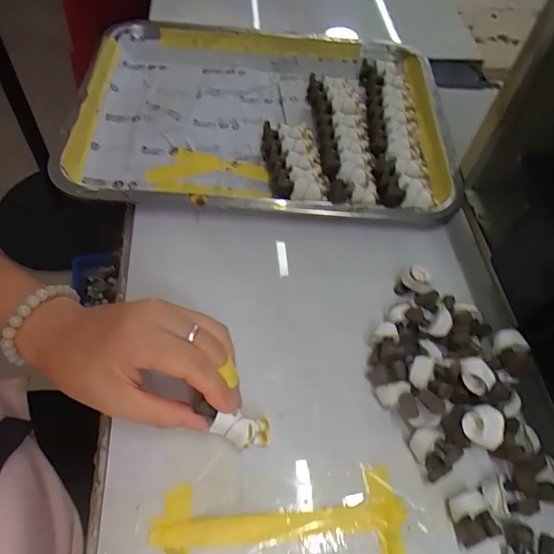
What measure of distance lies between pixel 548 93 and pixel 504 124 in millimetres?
38

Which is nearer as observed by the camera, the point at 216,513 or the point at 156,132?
the point at 216,513

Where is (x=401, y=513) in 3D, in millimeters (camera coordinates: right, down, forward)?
(73, 140, 266)

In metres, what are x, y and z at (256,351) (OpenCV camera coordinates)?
(-0.015, 0.054, 0.327)

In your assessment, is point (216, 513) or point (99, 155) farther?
point (99, 155)

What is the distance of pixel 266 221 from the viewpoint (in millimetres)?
369

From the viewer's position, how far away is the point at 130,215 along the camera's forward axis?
14.49 inches

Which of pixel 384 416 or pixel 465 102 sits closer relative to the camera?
pixel 384 416

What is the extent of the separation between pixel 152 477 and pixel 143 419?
39 millimetres

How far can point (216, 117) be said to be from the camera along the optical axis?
43.9cm

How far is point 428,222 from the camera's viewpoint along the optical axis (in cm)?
37.4

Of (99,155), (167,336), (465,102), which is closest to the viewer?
(167,336)

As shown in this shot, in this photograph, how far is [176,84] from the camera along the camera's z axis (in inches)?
18.38

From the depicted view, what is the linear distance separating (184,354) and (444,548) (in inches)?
7.31

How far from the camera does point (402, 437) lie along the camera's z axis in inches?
11.38

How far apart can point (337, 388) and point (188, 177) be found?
21.9 centimetres

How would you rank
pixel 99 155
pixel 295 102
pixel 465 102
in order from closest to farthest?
1. pixel 99 155
2. pixel 295 102
3. pixel 465 102

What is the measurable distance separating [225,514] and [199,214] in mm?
220

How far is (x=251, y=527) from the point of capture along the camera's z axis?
0.837 feet

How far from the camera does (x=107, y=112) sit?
17.39 inches

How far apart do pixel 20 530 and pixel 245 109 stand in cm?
39.9

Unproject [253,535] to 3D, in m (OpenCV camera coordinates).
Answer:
(-0.013, 0.145, 0.253)

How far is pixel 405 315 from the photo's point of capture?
0.317 m
